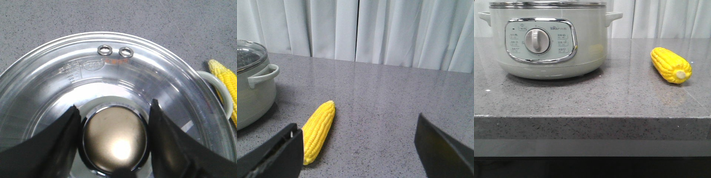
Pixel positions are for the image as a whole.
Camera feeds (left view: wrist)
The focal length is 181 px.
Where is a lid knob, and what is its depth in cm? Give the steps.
Location: (113, 142)
Endpoints: (83, 144), (146, 134)
Apparent span = sqrt((146 - 83)**2 + (144 - 134)**2) = 64 px
Real span ~ 3.7 cm
Depth = focal length * real span / apparent span = 181 * 3.7 / 64 = 10.5 cm
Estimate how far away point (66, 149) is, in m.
0.091
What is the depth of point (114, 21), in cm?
39.9
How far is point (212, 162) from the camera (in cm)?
6.7
